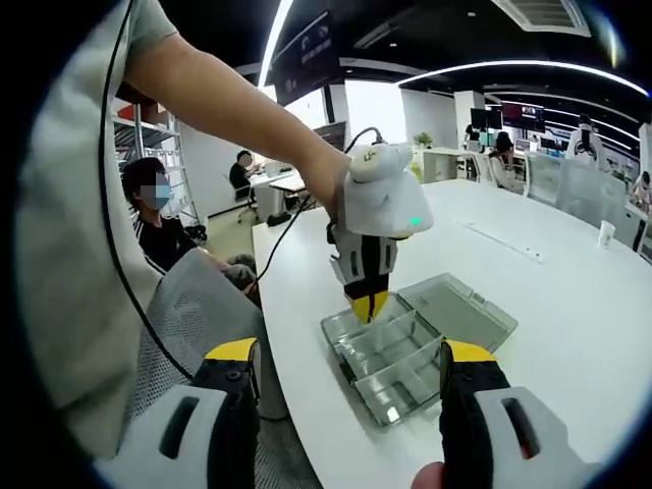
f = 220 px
<question>Does the surface at [330, 309] or the surface at [418, 269] sit farther from the camera? Answer in a sentence.</question>
<answer>Of the surface at [330, 309] and the surface at [418, 269], the camera is farther from the surface at [418, 269].</answer>
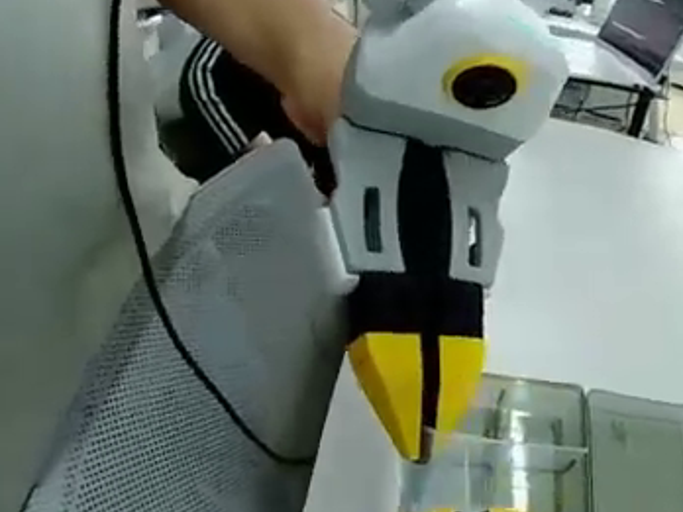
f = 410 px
<question>Does the surface at [244, 489] or the surface at [552, 303] sit farther from the camera? Answer in a sentence.</question>
<answer>Of the surface at [244, 489] and the surface at [552, 303], the camera is farther from the surface at [552, 303].</answer>
